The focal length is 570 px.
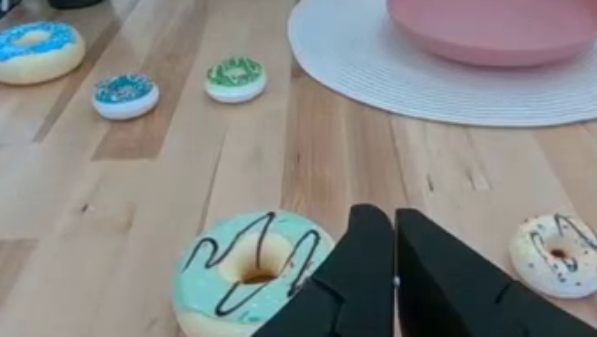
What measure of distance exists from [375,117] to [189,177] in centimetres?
14.2

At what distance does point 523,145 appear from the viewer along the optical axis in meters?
0.381

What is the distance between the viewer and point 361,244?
0.089 metres

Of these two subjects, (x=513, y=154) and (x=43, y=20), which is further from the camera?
(x=43, y=20)

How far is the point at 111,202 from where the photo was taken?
0.364 metres

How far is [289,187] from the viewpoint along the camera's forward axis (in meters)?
0.363

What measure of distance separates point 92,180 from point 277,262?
16.7cm

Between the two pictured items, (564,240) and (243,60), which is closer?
(564,240)

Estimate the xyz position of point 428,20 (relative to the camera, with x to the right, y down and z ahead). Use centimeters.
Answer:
(12.4, -14.0, 52.5)

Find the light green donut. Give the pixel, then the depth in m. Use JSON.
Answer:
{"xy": [250, 267], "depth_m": 0.280}

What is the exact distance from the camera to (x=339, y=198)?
0.352m

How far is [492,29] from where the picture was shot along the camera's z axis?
0.512 meters

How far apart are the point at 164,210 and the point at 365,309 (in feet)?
0.986

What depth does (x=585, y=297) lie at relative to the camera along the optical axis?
279 millimetres

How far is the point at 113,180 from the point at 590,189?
303mm

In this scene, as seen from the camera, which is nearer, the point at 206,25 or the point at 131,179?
the point at 131,179

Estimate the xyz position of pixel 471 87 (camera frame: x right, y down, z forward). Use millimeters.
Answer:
(137, -64, 443)

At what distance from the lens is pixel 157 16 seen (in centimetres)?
60.2
